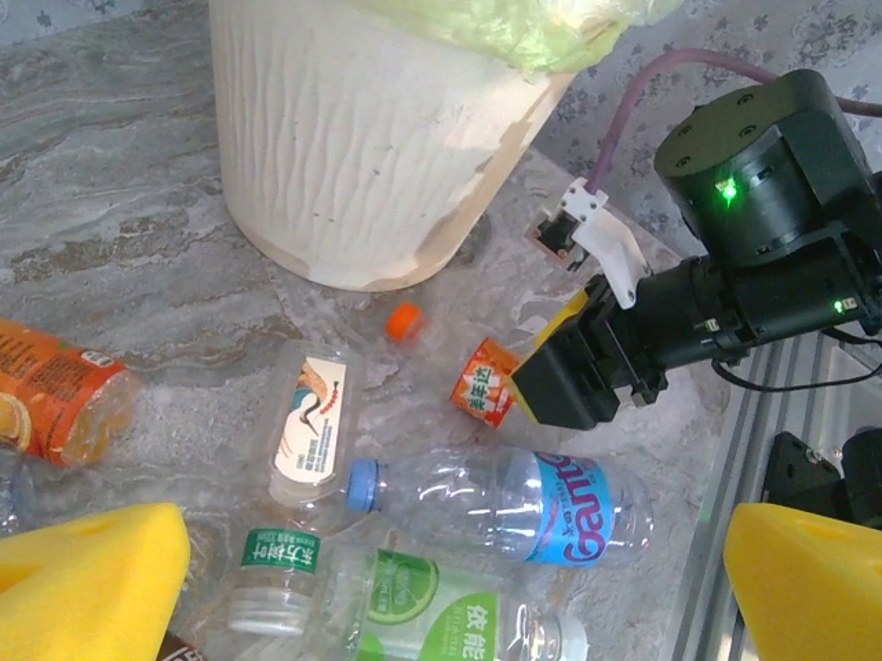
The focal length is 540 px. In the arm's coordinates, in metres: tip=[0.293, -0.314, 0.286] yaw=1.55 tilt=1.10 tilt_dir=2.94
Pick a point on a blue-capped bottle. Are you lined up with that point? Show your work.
Blue-capped bottle: at (516, 503)
Where the gripper would land if lowered vertically: (299, 657)
Offset right in the image ≈ 0.112 m
Offset up in the image ≈ 0.081 m
Image right, in the arm's axes = (cos(yaw), sin(yaw)) = (cos(1.55), sin(1.55)) = (0.021, 1.000)
Image up, in the arm's axes = (-sin(yaw), cos(yaw)) = (-1.000, 0.021)
Move = offset right × image right + offset up × image up = 0.112 × (0.021, 1.000) + 0.081 × (-1.000, 0.021) = (-0.079, 0.114) m
Goal = tip + move = (0.293, -0.314) + (-0.079, 0.114) = (0.214, -0.200) m
Length of the move = √((-0.079)² + 0.114²) = 0.139 m
Lined up (within 0.02 m)? 0.139 ≥ 0.02, so no
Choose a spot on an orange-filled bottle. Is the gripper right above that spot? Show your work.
Orange-filled bottle: at (69, 395)
Where the gripper would land if lowered vertically: (299, 657)
Offset right in the image ≈ -0.138 m
Offset up in the image ≈ 0.104 m
Image right, in the arm's axes = (cos(yaw), sin(yaw)) = (cos(1.55), sin(1.55)) = (0.021, 1.000)
Image up, in the arm's axes = (-sin(yaw), cos(yaw)) = (-1.000, 0.021)
Move = offset right × image right + offset up × image up = -0.138 × (0.021, 1.000) + 0.104 × (-1.000, 0.021) = (-0.107, -0.136) m
Goal = tip + move = (0.293, -0.314) + (-0.107, -0.136) = (0.186, -0.450) m
Length of the move = √((-0.107)² + (-0.136)²) = 0.173 m
Lined up (within 0.02 m)? 0.173 ≥ 0.02, so no
